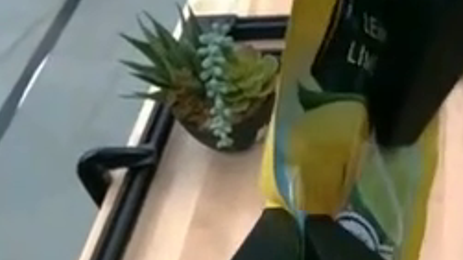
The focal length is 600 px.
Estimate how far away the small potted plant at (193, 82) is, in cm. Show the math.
Actual size ≈ 8.8 cm
Endpoints: (172, 113), (228, 33)
Size in pixels = sqrt((228 - 172)^2 + (113 - 33)^2) = 98 px
Distance from the camera = focal length * actual size / size in pixels = 600 * 8.8 / 98 = 53.9 cm
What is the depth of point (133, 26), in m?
2.23
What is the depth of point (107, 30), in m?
2.25
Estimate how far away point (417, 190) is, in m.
0.14
